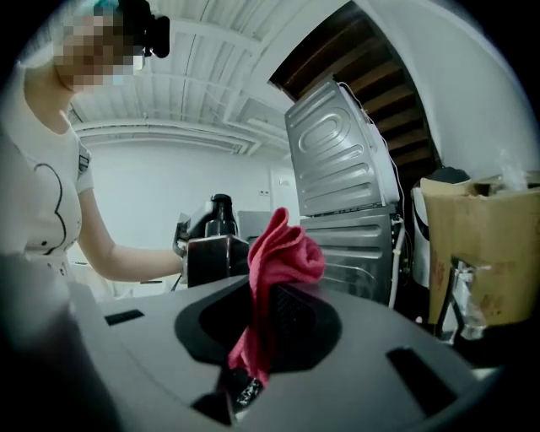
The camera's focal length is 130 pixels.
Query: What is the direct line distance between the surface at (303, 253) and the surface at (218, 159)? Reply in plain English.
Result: Roughly 2.29 metres in a straight line.
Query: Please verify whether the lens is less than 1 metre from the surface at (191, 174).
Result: Nope
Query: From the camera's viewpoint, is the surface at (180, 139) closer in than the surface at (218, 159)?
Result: Yep
